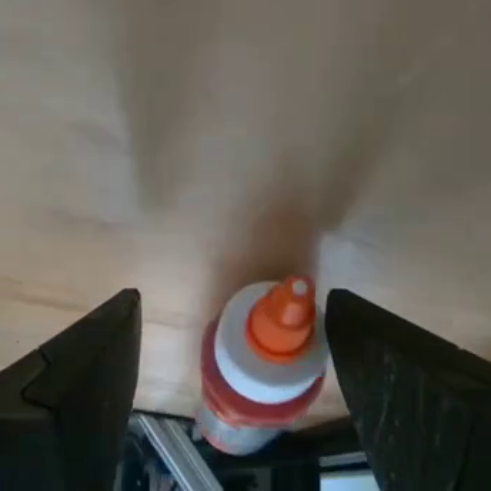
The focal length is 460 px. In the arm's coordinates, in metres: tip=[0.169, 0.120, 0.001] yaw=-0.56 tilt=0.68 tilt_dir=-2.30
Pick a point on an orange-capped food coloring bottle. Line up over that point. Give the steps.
Orange-capped food coloring bottle: pixel (261, 366)
Going straight down, the gripper lands at: (245, 312)
Error right in the picture ≈ 0.004 m
Error up in the picture ≈ 0.000 m
Picture right, in the arm's axes = (cos(yaw), sin(yaw)) = (cos(-0.56), sin(-0.56)) = (0.847, -0.531)
Picture up, in the arm's axes = (-sin(yaw), cos(yaw)) = (0.531, 0.847)
Move = error right × picture right + error up × picture up = 0.004 × (0.847, -0.531) + 0.000 × (0.531, 0.847) = (0.003, -0.002) m
Target = tip + move = (0.169, 0.120) + (0.003, -0.002) = (0.172, 0.118) m
Distance to move = √(0.003² + (-0.002)²) = 0.004 m
Lined up before the move (within 0.02 m)? 0.004 < 0.02, so yes
